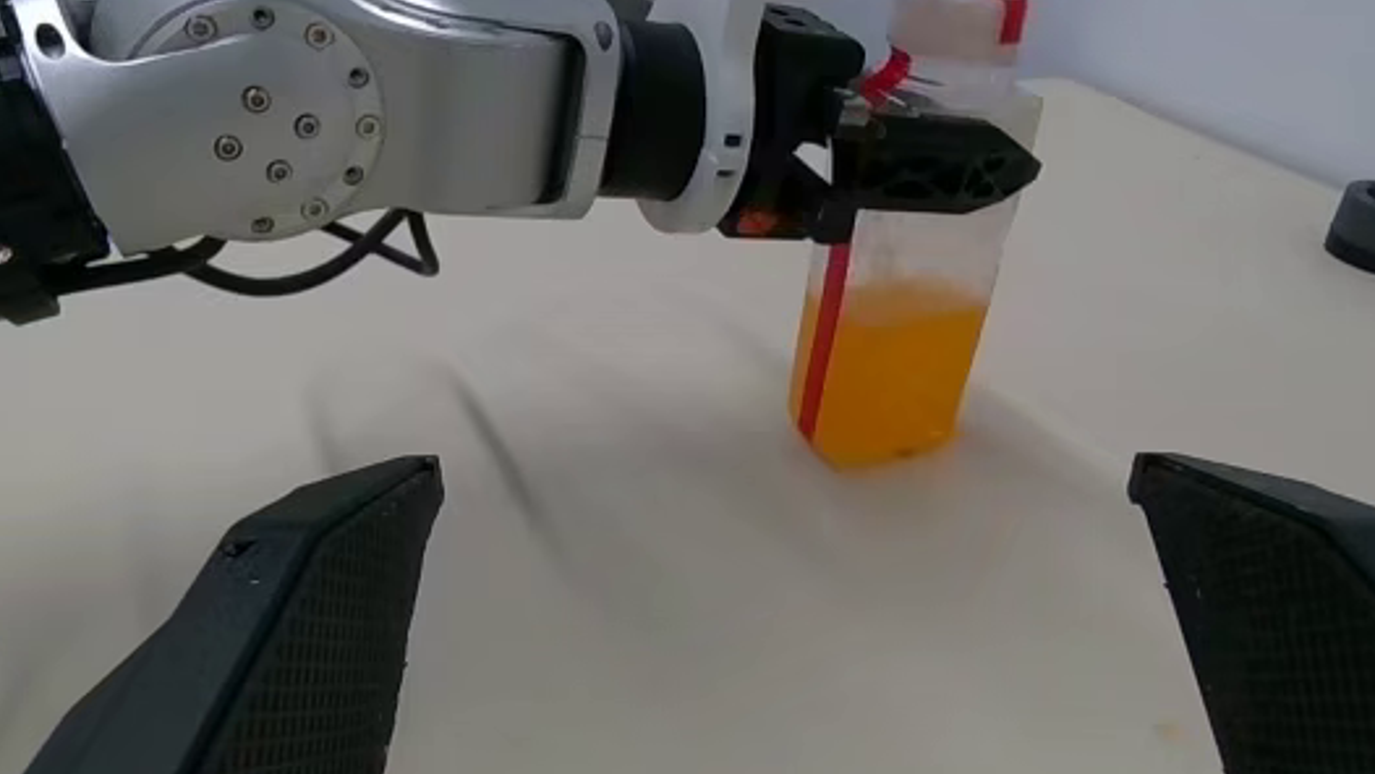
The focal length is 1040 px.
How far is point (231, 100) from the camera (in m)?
0.212
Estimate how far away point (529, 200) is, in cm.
26.5
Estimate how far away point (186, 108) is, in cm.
21.0
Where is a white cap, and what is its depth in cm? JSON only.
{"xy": [950, 16], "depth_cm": 28.4}
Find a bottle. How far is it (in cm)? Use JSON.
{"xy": [897, 296], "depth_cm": 32.4}
